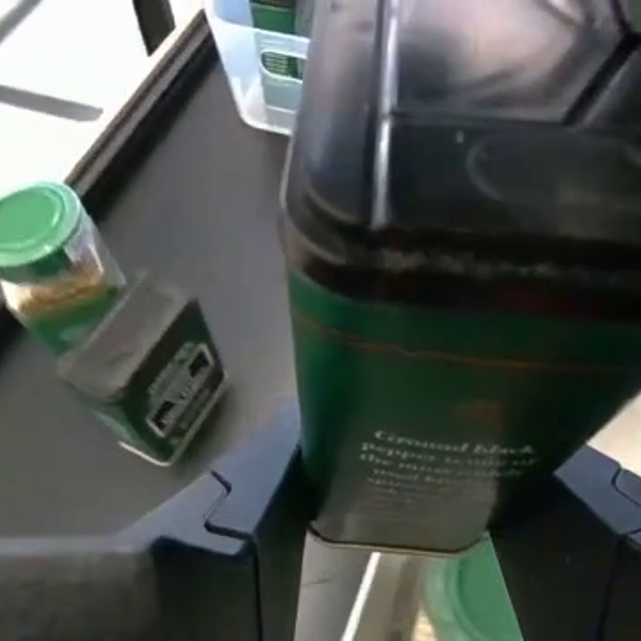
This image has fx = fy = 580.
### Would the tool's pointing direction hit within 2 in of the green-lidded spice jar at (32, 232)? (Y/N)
N

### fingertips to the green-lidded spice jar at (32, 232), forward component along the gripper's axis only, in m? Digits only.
0.127

